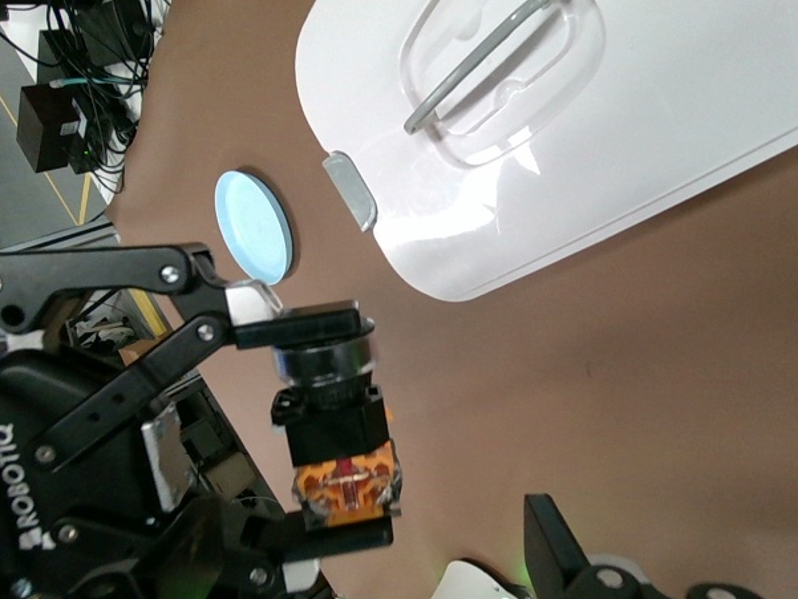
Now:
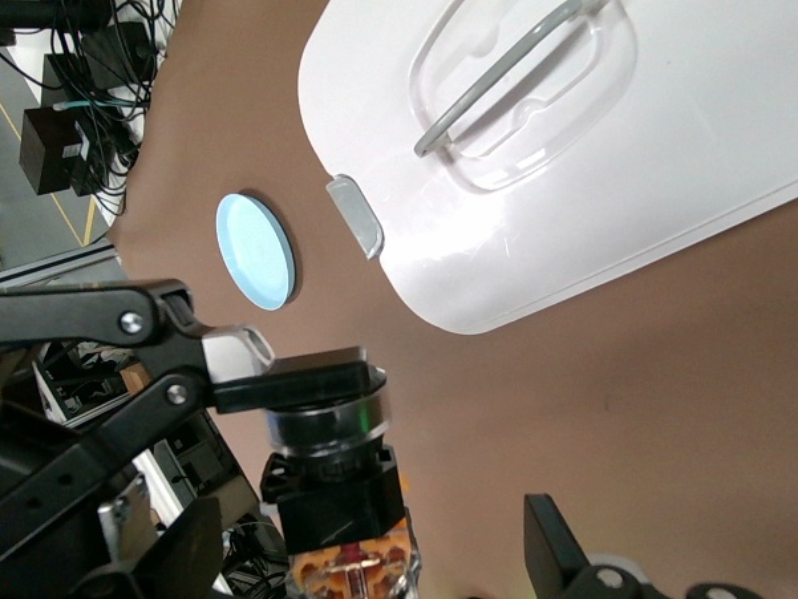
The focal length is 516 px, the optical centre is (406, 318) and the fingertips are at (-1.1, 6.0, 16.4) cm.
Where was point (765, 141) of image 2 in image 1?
[717, 118]
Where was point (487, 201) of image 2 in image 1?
[472, 175]
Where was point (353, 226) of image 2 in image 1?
[348, 200]
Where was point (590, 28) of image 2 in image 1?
[563, 15]
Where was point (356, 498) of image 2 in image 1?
[349, 421]
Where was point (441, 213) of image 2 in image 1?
[430, 187]
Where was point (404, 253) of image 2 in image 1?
[396, 225]
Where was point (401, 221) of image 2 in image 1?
[393, 195]
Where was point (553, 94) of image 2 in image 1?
[531, 76]
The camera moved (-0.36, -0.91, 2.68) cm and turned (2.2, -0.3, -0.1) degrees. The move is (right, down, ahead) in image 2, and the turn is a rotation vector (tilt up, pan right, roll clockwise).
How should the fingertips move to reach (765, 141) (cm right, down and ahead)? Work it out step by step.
Same point in image 1: (717, 118)
Lens distortion: small
With the camera's turn undone = (717, 118) rotated by (-2.2, 0.3, 0.1) degrees = (717, 140)
Shift in x = 717 - 765 = -48 px
Pixels from centre = 717 - 406 = 311 px
Depth = (focal length · move right - pixels from centre · move ahead) / shift = (516 · (-0.36) - 311 · 2.68) / (-48) = (-185.76 - 833.48) / (-48) = -1019.24 / (-48) = 21.2 cm
Right of the camera ≈ 15.0 cm
Down from the camera ≈ -7.4 cm
Offset = (right, down, depth) - fingertips = (15.0, -7.4, 21.2) - (-1.1, 6.0, 16.4) = (16.1, -13.4, 4.8) cm
Between the fingers? no
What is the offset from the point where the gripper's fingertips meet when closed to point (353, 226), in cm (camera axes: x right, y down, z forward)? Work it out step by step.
Same point in image 1: (348, 200)
Lens distortion: small
With the camera's turn undone = (348, 200) rotated by (-2.2, 0.3, 0.1) degrees = (351, 221)
Shift in y = 221 - 226 = -5 px, too small to triangulate
Depth ≈ 38.3 cm
Right of the camera = (x - centre x) · depth / focal length = (353 - 406) · 38.3 / 516 = -3.9 cm
Down from the camera = (y - centre y) · depth / focal length = (226 - 318) · 38.3 / 516 = -6.8 cm
Offset = (right, down, depth) - fingertips = (-3.9, -6.8, 38.3) - (-1.1, 6.0, 16.4) = (-2.8, -12.8, 21.9) cm
Between the fingers? no
